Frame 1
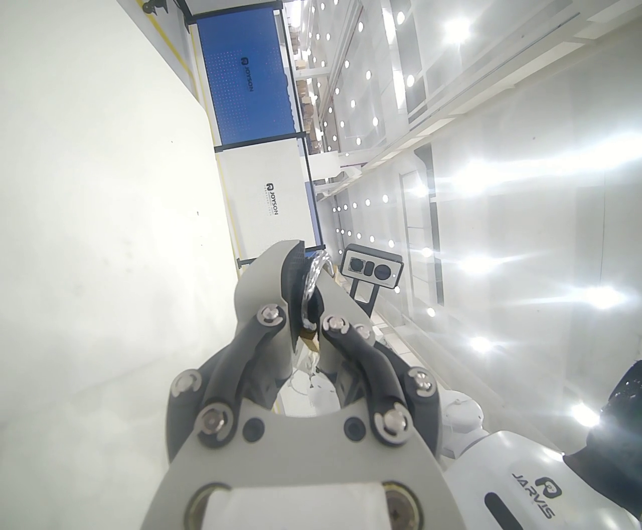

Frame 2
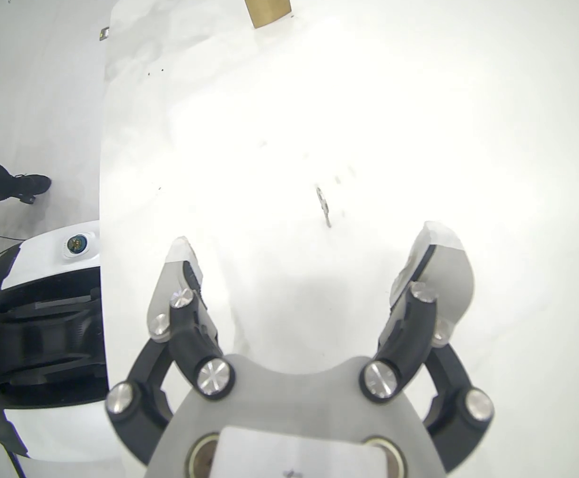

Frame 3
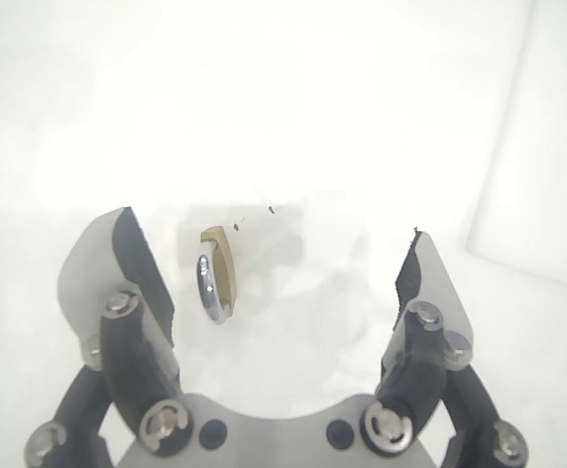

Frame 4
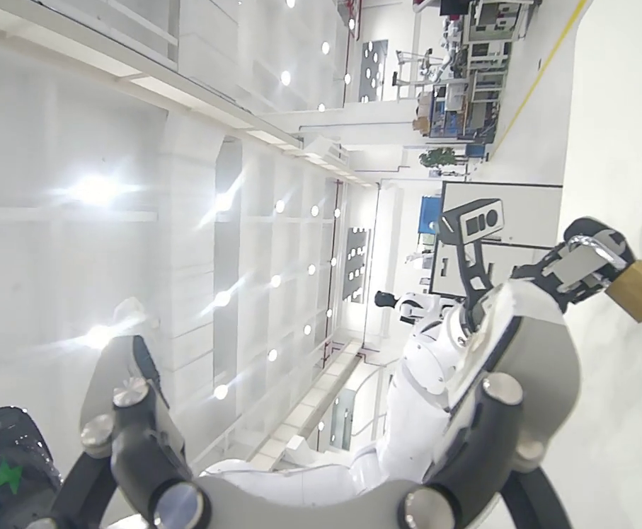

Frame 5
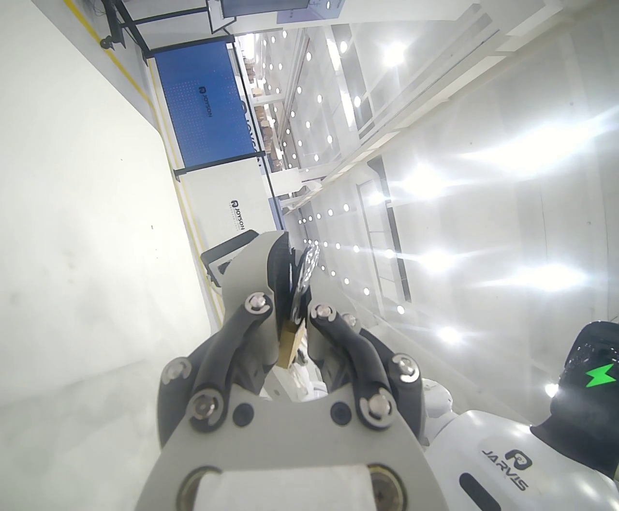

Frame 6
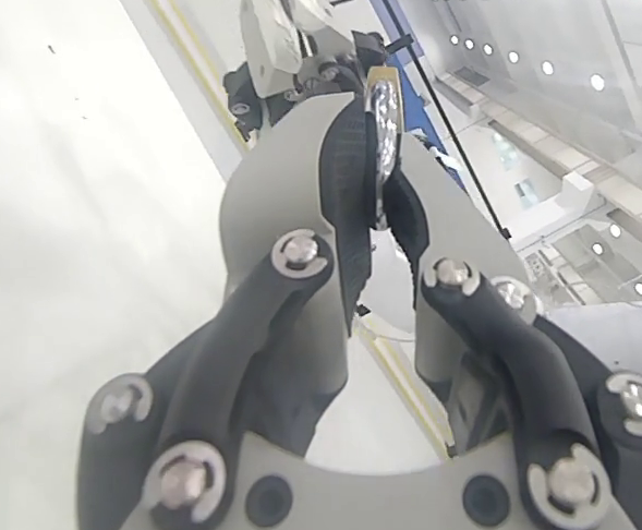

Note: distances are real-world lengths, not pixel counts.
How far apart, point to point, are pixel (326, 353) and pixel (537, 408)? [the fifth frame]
~5.39 metres
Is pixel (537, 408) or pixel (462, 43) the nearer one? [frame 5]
pixel (462, 43)
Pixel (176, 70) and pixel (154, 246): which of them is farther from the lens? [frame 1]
pixel (176, 70)
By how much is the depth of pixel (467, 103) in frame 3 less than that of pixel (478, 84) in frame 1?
2.95 metres
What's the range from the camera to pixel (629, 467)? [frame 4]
~0.30 metres
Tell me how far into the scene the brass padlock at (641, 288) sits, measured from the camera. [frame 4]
~0.24 metres
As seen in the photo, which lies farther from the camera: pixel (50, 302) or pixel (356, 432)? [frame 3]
pixel (50, 302)
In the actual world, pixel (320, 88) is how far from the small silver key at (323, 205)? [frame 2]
~0.11 metres
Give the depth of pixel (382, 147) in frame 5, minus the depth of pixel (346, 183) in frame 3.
4.44 metres
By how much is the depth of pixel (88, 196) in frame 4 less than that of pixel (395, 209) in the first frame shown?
2.56 metres
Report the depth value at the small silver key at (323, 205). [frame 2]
~0.17 metres
